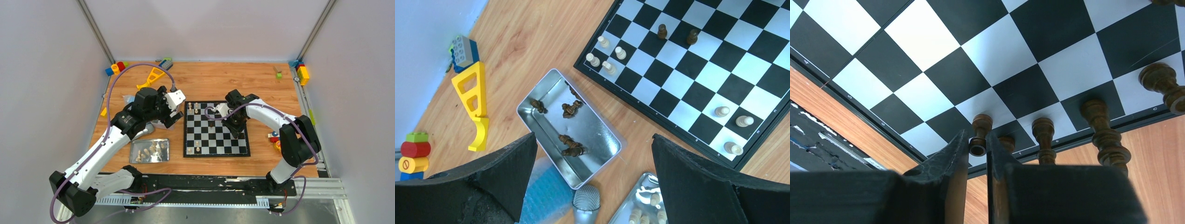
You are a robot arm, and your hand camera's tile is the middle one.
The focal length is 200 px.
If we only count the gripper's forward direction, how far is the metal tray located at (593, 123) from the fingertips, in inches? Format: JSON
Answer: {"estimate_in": 5.7}
